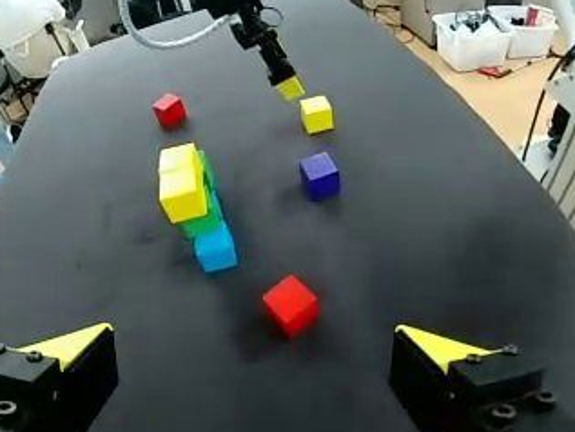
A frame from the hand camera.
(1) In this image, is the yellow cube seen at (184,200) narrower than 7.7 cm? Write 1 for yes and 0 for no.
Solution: 1
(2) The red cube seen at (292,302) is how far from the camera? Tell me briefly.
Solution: 27.5 cm.
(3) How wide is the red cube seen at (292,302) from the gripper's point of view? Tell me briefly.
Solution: The red cube seen at (292,302): about 3.9 cm.
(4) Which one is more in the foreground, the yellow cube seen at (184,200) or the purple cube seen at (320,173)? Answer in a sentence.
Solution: I'd say the yellow cube.
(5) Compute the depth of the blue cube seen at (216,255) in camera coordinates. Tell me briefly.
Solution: Approximately 32.5 cm.
